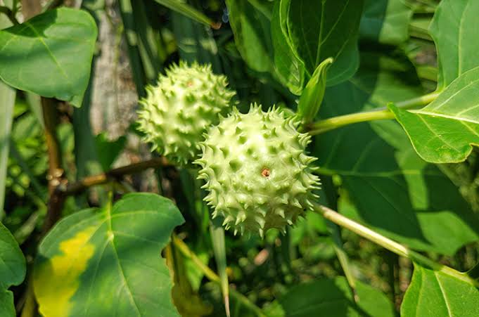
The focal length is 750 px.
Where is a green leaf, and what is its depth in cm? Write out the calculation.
Pixel: (314, 93)
Edge pixels: (303, 121), (327, 58)
Apparent span = sqrt((327 - 303)**2 + (121 - 58)**2) = 67 px
True span ~ 2.3 cm
Depth = focal length * true span / apparent span = 750 * 2.3 / 67 = 25.7 cm
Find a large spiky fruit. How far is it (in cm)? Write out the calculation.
Pixel: (257, 171)
Edge pixels: (235, 109), (273, 227)
Apparent span = sqrt((273 - 235)**2 + (227 - 109)**2) = 124 px
True span ~ 4.0 cm
Depth = focal length * true span / apparent span = 750 * 4.0 / 124 = 24.2 cm
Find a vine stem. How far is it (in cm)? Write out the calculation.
Pixel: (368, 114)
Edge pixels: (307, 128), (438, 95)
Apparent span = sqrt((438 - 307)**2 + (128 - 95)**2) = 135 px
True span ~ 4.7 cm
Depth = focal length * true span / apparent span = 750 * 4.7 / 135 = 26.1 cm
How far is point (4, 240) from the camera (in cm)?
24.6
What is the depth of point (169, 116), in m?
0.28
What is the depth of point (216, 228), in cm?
30.4
